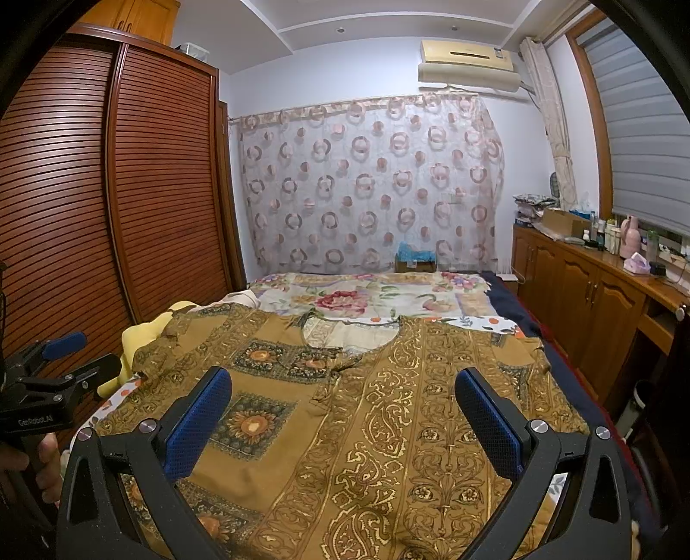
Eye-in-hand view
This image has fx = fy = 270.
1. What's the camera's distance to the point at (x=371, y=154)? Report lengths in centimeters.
196.3 cm
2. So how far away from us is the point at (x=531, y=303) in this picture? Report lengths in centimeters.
174.9 cm
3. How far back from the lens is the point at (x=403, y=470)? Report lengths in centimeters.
21.2 cm
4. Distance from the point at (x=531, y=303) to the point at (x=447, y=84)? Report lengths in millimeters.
1923 mm
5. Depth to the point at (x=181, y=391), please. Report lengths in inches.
13.4 in
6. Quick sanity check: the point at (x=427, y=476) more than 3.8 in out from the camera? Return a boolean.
True
